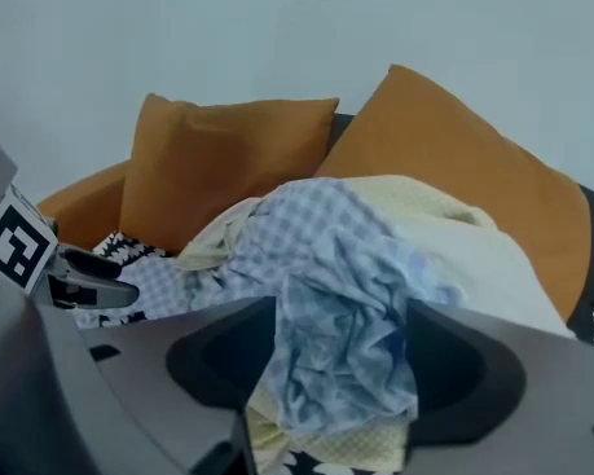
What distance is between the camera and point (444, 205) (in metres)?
0.127

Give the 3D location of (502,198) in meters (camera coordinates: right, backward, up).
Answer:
(0.254, -0.159, 0.039)

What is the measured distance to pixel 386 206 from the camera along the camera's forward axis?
15.2 centimetres

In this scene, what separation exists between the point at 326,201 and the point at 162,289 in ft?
1.126

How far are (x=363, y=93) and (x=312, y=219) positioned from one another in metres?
0.375

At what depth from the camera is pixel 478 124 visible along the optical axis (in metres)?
0.174

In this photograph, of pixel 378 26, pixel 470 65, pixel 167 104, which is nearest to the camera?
pixel 470 65

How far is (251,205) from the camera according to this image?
29.9 cm

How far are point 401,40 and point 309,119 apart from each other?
27.8 cm

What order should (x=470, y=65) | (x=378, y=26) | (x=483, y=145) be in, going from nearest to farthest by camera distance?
(x=483, y=145), (x=470, y=65), (x=378, y=26)

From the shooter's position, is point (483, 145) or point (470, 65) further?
point (470, 65)

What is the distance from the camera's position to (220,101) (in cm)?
54.7

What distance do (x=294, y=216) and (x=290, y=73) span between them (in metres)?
0.445

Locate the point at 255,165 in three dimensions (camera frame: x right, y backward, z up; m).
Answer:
(-0.077, -0.337, 0.128)

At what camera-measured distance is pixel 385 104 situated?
0.220 metres

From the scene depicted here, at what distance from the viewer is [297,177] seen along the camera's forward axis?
351 mm

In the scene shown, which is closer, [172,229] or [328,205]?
[328,205]

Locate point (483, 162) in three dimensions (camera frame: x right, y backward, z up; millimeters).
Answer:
(238, -169, 90)

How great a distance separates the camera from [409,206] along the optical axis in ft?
0.467

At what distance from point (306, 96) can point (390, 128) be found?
12.52 inches

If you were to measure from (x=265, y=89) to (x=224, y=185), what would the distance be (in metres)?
0.334

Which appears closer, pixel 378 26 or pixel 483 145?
pixel 483 145

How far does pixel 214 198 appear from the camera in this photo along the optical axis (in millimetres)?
359
